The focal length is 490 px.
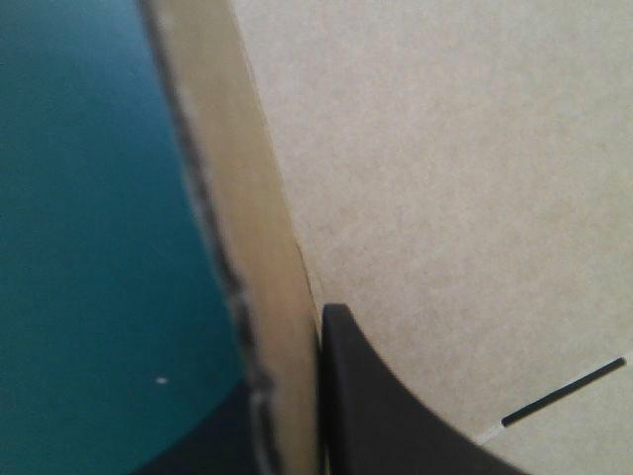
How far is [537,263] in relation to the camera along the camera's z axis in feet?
0.71

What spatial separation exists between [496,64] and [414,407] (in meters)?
0.17

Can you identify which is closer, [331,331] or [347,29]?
[331,331]

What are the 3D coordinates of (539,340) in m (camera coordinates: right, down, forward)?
(0.101, 0.057, 0.219)

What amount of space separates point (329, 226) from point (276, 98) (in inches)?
2.38

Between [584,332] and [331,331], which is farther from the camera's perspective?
[584,332]

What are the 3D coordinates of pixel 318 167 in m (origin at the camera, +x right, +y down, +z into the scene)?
(0.003, -0.020, 0.215)

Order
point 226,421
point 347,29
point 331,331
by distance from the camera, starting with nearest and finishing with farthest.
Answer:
point 226,421 < point 331,331 < point 347,29

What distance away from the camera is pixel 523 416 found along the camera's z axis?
222mm

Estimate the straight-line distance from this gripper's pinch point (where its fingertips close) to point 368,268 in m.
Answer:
0.10

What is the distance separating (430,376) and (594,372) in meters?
0.07

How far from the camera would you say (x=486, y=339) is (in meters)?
0.22

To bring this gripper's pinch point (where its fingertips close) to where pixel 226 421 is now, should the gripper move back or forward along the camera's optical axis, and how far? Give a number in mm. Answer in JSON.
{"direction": "back", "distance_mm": 49}

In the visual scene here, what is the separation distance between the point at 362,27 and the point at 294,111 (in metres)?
0.04

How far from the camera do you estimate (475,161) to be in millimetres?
213

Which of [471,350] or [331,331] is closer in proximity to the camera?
[331,331]

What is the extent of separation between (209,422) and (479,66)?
0.19 metres

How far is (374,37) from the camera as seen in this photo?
8.21 inches

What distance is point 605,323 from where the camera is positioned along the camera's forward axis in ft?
0.71

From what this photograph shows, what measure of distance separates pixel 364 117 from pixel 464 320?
10.1 cm

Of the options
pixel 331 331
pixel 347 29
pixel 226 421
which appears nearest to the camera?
pixel 226 421

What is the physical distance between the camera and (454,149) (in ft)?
0.70

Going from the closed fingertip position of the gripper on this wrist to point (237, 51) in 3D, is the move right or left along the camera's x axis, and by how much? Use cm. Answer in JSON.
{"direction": "left", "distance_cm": 3.4}

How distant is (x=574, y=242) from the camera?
0.21 meters

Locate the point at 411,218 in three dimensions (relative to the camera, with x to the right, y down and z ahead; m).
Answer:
(0.044, 0.002, 0.216)

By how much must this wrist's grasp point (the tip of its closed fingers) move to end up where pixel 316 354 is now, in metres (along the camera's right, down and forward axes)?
(-0.001, 0.001, -0.009)

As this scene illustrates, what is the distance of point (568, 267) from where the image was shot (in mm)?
215
